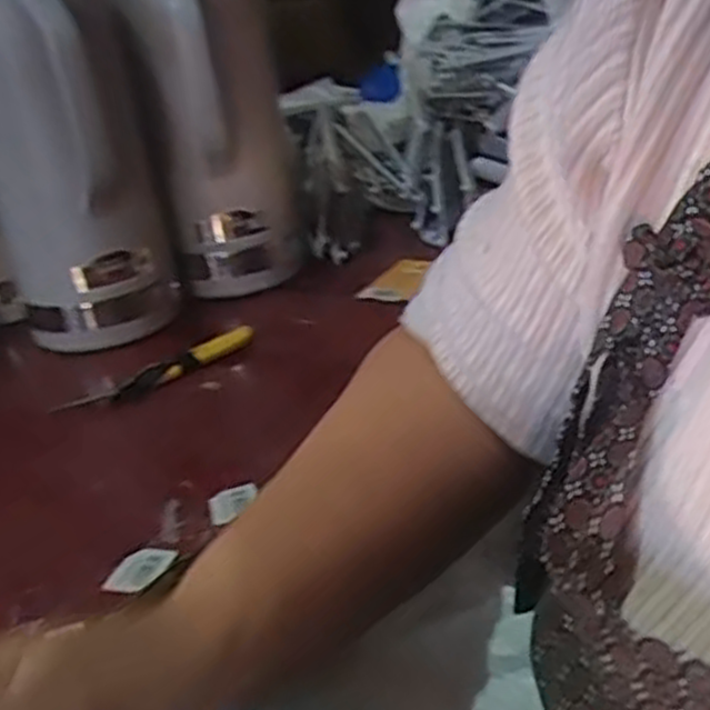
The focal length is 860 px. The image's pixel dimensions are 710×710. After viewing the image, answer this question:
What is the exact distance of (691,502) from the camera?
23.2 centimetres

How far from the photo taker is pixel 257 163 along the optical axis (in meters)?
0.840

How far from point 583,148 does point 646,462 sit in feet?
0.316

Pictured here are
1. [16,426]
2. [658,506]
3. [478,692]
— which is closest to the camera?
[658,506]

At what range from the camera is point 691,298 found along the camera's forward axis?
0.721 ft

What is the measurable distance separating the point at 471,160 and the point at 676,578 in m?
0.694

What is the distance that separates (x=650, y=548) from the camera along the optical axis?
249 millimetres

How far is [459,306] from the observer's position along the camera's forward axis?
1.177ft

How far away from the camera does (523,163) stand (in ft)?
0.992

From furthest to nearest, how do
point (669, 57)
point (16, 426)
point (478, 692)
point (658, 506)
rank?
point (478, 692) → point (16, 426) → point (658, 506) → point (669, 57)

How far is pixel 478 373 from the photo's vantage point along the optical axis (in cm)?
36.4

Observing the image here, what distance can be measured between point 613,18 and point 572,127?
3.3 cm

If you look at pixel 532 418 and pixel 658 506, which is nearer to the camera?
pixel 658 506

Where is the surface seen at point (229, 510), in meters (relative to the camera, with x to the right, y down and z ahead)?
(-0.073, 0.091, 0.511)

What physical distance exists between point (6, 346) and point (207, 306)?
0.589 feet

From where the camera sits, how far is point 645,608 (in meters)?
0.248

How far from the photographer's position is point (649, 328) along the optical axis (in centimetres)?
24.6

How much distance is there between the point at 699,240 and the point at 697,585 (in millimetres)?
94

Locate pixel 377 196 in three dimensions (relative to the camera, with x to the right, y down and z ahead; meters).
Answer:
(0.026, -0.185, 0.994)

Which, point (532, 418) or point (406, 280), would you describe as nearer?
point (532, 418)

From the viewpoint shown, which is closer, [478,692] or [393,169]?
[478,692]

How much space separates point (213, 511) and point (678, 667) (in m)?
0.353

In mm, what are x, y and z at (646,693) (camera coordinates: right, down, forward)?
(71, 82, 207)
